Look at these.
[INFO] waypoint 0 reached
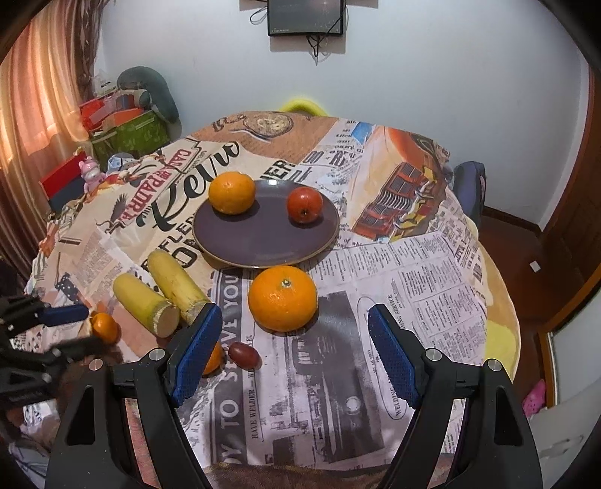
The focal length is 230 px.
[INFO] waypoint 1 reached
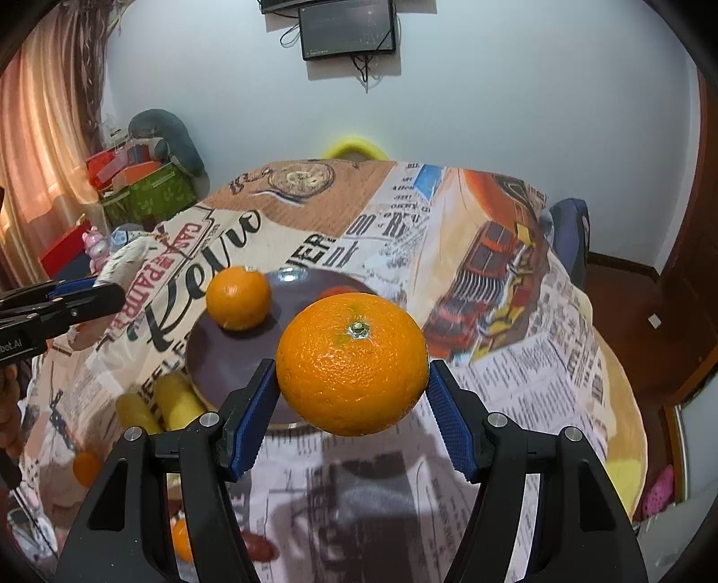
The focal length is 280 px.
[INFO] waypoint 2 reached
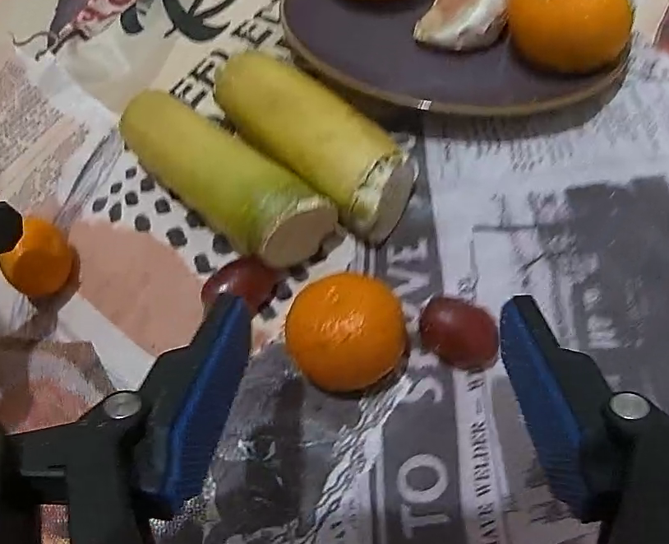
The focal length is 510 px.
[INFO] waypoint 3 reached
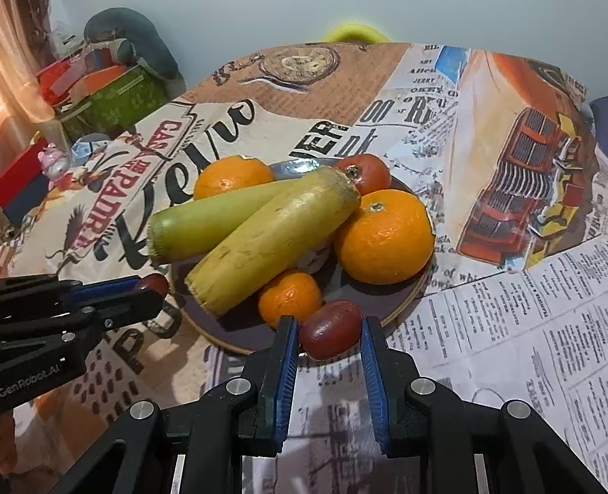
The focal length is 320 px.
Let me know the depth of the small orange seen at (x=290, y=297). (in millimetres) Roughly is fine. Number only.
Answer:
172
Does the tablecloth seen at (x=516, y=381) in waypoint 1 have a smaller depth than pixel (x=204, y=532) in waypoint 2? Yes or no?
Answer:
no
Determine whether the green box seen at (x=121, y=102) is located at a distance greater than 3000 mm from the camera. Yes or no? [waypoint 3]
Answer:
no
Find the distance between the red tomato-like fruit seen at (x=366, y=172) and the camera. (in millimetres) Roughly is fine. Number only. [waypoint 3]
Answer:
218
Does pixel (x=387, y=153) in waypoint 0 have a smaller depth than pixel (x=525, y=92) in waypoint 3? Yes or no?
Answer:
no
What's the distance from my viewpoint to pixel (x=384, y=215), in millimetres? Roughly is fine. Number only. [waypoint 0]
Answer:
324
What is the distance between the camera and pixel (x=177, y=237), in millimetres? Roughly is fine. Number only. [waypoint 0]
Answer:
295
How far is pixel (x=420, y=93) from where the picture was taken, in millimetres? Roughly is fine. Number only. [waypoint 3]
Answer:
353
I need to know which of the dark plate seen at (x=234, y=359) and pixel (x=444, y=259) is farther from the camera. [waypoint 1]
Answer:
pixel (x=444, y=259)
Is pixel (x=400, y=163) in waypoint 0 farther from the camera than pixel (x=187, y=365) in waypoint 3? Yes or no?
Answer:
yes
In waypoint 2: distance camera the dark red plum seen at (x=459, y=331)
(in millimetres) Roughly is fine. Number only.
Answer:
158
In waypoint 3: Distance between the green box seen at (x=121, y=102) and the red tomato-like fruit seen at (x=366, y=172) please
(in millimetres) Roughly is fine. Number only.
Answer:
1461
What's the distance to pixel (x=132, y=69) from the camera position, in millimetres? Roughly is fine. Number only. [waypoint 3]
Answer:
1199
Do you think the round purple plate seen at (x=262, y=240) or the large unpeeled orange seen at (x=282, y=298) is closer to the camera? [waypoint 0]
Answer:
large unpeeled orange
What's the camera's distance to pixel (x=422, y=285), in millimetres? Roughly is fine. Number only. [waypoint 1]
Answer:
293
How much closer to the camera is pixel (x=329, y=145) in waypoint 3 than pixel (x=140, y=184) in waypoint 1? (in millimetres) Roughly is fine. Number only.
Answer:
692
